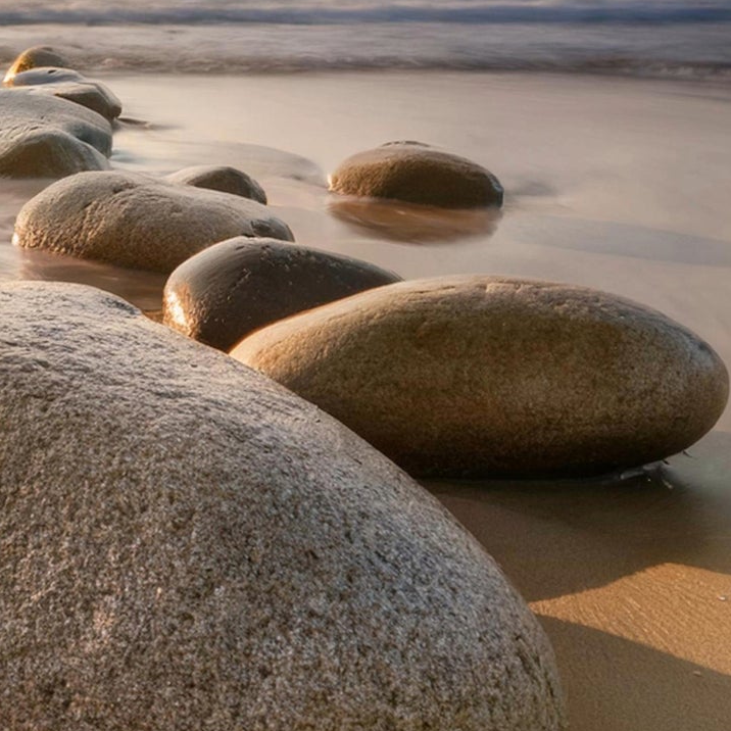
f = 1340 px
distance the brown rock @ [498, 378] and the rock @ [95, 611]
Approx. 0.87m
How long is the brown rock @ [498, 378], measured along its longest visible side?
Approx. 0.70m
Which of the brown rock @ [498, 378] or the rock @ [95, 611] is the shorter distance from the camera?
The rock
